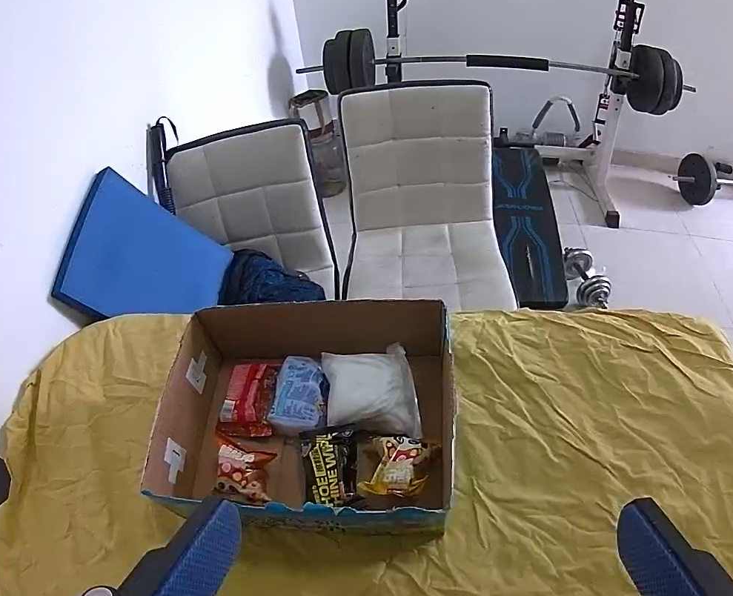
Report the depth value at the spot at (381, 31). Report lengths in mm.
1848 mm

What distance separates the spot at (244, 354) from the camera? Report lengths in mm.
630 mm

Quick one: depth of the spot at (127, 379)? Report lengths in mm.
653 mm

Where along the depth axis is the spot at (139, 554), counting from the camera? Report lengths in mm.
465 mm

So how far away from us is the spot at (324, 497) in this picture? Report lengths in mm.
481 mm

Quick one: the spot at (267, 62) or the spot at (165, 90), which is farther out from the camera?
the spot at (267, 62)

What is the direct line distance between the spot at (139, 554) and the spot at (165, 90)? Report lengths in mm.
1037 mm

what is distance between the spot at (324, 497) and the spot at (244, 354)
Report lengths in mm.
242 mm

